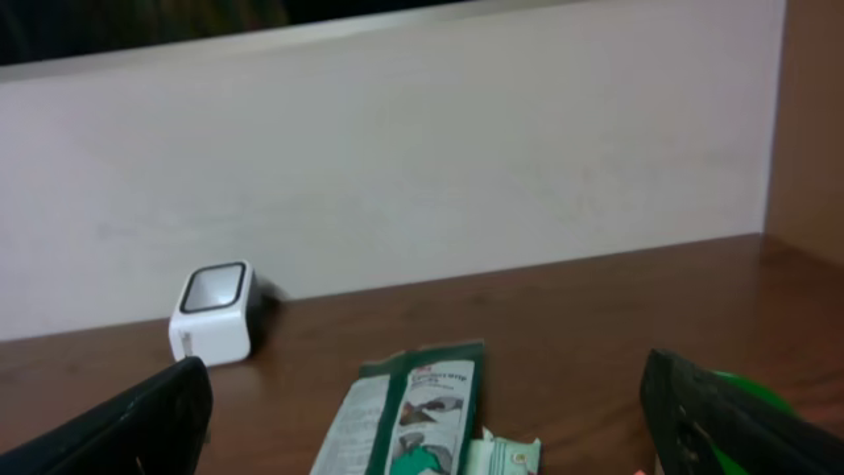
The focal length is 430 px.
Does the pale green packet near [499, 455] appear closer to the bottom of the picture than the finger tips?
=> yes
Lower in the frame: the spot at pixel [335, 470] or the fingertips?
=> the spot at pixel [335, 470]
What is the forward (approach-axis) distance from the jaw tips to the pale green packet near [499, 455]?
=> 143 mm
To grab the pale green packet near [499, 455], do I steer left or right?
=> right
